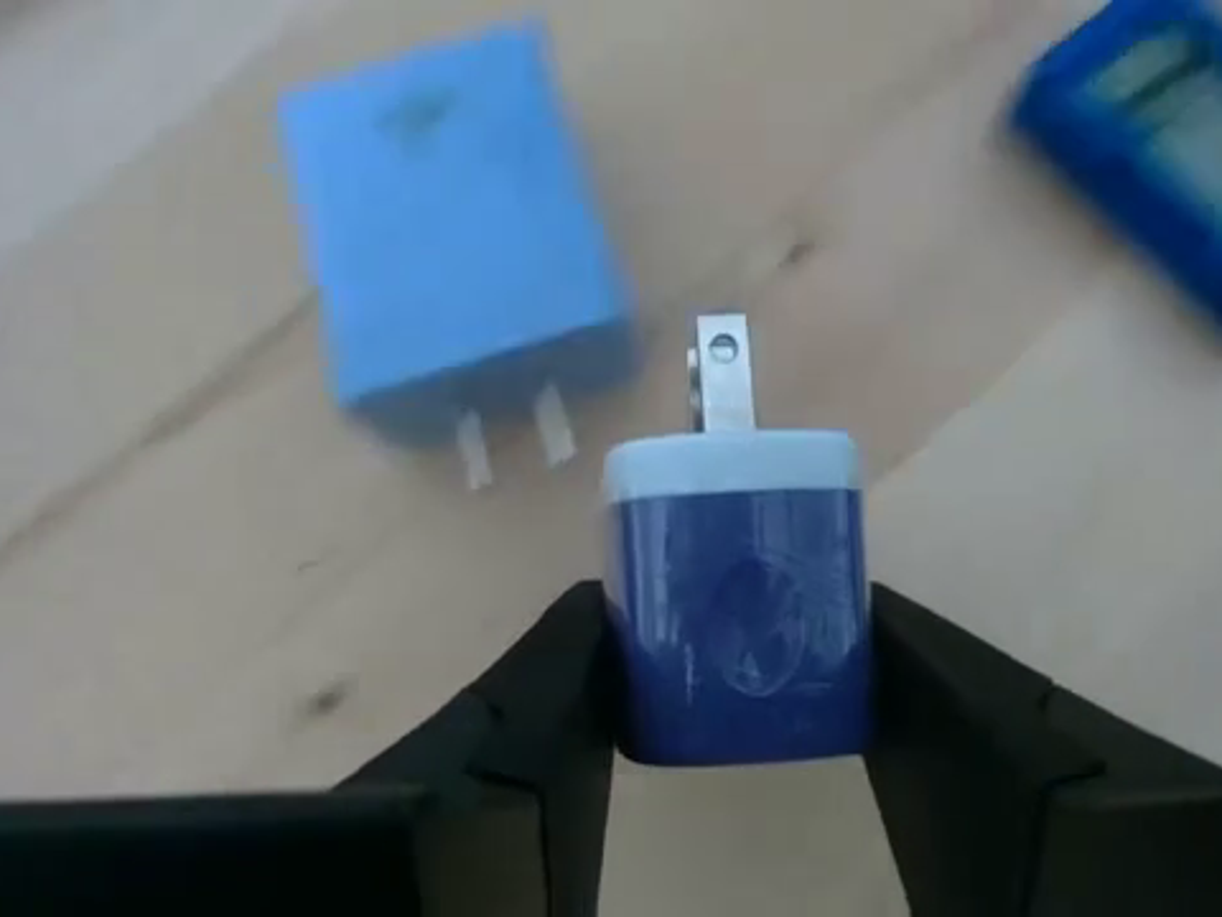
Determine whether the light blue block is wider than 3 centimetres. (Y/N)
Y
camera to the light blue block distance pls
I need it in cm.
12.3
